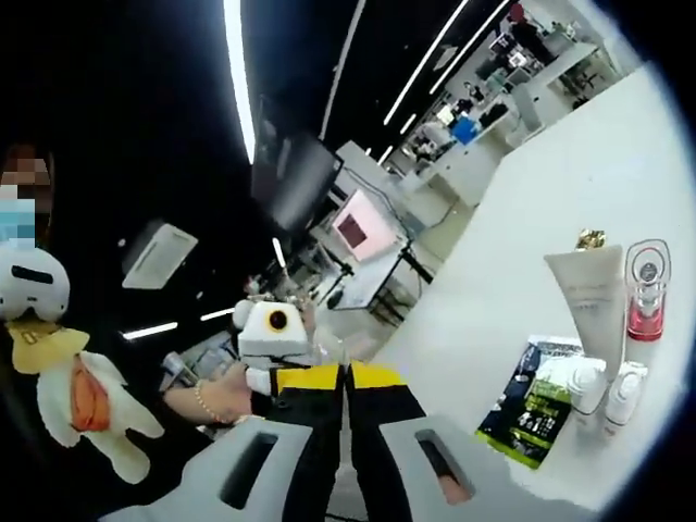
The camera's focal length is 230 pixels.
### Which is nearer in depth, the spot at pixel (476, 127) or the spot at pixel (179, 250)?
spot at pixel (476, 127)

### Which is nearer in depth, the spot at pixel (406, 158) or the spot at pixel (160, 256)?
spot at pixel (160, 256)

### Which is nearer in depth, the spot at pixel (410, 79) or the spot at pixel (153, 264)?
spot at pixel (153, 264)

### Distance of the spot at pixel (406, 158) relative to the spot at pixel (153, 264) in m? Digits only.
5.48

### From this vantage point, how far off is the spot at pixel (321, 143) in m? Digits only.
0.56

